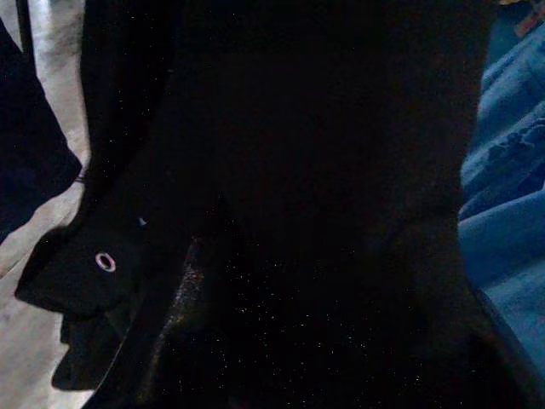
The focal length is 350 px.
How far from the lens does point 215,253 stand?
0.225 feet

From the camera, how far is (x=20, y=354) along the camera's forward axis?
0.651 metres

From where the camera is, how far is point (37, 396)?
62.9 cm

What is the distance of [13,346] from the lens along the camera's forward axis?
653 mm

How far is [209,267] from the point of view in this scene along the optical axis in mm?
66

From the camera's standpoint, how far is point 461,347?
62mm

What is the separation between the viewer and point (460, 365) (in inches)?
2.41

